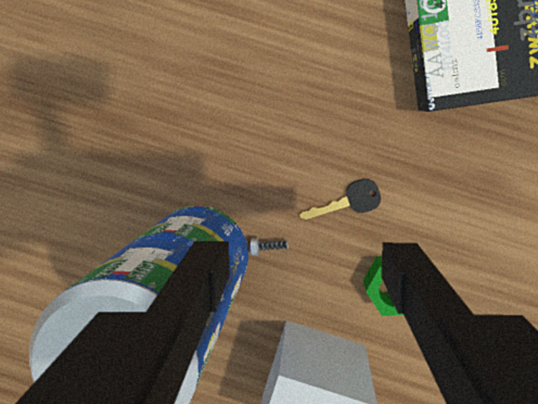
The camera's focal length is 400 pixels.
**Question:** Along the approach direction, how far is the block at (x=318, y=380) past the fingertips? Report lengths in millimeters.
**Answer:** 46mm.

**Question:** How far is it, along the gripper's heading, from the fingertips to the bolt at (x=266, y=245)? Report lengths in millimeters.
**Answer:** 92mm.

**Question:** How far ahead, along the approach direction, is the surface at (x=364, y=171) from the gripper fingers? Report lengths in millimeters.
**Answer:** 99mm.

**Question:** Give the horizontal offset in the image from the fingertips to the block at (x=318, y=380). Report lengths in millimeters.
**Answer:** Right by 8mm.

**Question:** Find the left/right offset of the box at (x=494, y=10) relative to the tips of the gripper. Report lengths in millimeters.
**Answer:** Right by 104mm.

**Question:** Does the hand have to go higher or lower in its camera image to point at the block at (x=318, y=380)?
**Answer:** Down.

